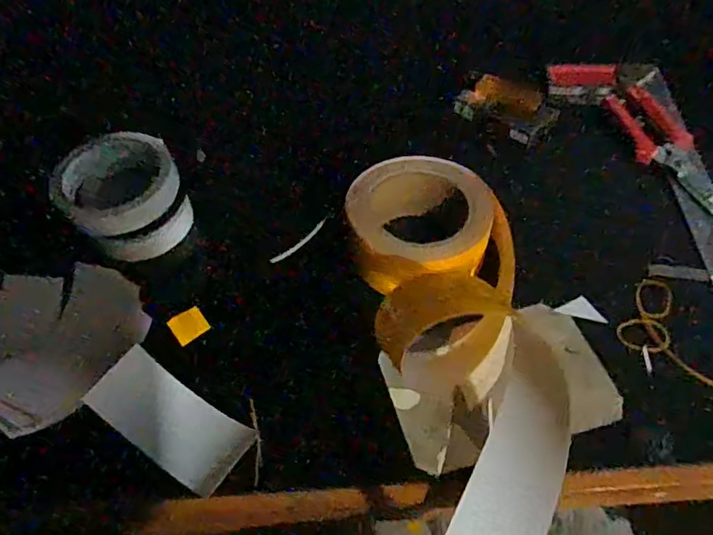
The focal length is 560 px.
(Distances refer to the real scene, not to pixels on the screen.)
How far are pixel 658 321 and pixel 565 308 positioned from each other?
0.066 m

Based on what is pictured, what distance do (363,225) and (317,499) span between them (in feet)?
0.669

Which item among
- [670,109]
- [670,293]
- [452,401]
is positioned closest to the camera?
[452,401]

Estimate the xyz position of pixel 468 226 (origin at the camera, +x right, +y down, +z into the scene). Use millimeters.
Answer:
(88, -32, 436)

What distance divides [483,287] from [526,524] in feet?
0.559

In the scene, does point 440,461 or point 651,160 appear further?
point 651,160

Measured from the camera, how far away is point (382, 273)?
0.431 meters

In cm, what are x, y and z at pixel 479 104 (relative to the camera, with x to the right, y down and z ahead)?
(12.8, -16.9, 57.8)

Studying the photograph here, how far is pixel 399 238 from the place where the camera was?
1.443 ft

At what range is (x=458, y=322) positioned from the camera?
0.418 m

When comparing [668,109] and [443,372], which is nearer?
[443,372]

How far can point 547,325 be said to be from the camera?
1.376 ft

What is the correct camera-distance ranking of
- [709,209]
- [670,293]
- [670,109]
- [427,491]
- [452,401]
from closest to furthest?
[427,491]
[452,401]
[670,293]
[709,209]
[670,109]

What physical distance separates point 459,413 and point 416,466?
0.048m

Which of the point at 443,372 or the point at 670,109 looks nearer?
the point at 443,372

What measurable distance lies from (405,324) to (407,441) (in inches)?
3.43

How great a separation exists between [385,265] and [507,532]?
7.94 inches

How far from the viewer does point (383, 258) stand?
0.434 meters

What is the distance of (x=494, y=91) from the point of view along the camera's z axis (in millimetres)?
579

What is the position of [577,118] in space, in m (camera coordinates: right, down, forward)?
(0.224, -0.151, 0.567)

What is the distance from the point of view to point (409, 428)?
0.379 m

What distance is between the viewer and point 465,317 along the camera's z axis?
418 millimetres

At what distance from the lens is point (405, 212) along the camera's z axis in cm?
44.7
